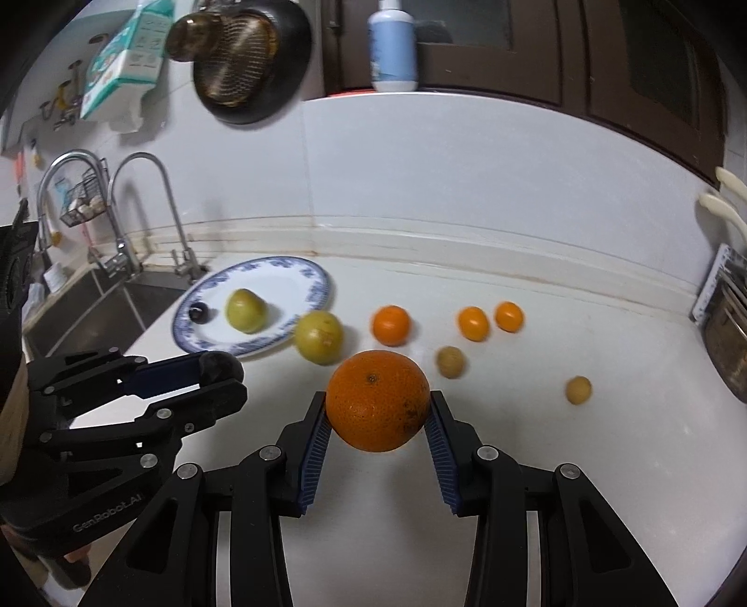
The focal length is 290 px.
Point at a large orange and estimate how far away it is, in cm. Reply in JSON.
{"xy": [377, 392], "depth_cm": 9.7}
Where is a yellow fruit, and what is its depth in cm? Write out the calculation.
Position in the image: (317, 335)
Edge pixels: (311, 362), (325, 311)
Span in the image = sqrt((325 - 311)^2 + (362 - 311)^2) = 53 px
Real span ≈ 4.6 cm
Distance = focal length * real span / span in the image = 290 * 4.6 / 53 = 25.2 cm
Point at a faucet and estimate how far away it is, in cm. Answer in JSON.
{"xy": [190, 268], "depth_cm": 42.7}
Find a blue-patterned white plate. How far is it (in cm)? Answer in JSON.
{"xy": [294, 287], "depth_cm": 36.4}
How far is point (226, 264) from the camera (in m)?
0.452
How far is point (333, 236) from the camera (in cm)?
42.0
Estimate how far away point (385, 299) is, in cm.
34.6
